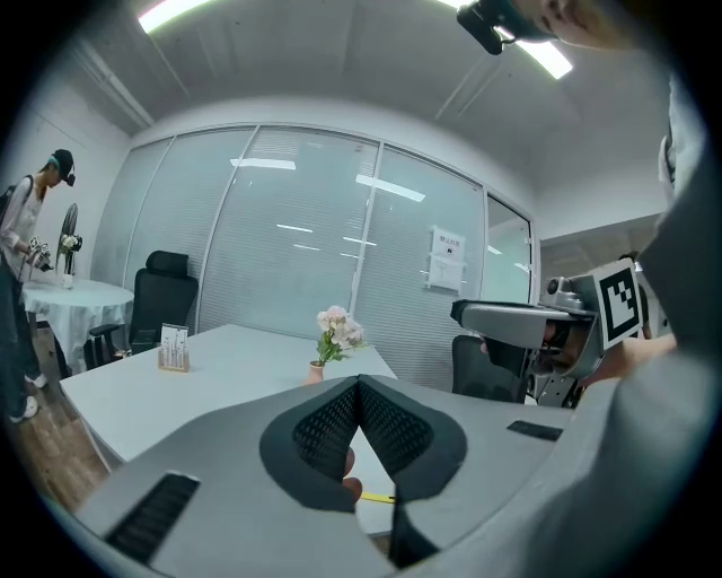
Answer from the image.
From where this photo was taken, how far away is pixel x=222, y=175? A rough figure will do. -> About 40in from the camera.
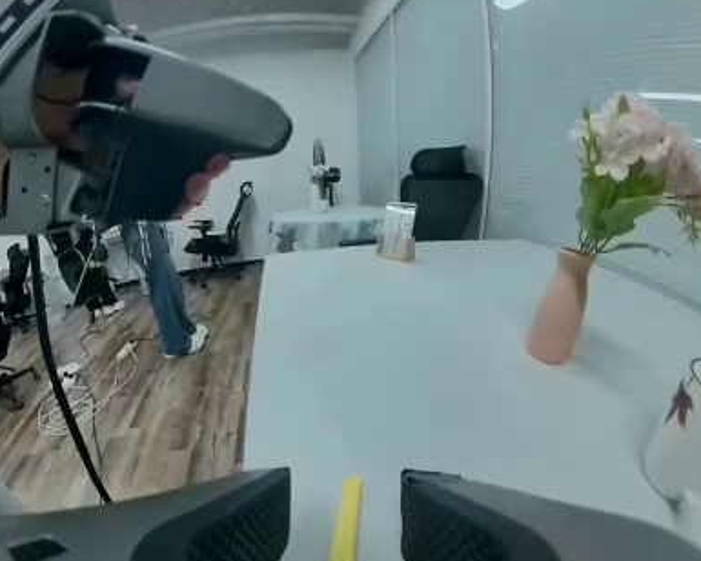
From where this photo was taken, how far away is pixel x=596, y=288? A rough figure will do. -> About 21in from the camera.
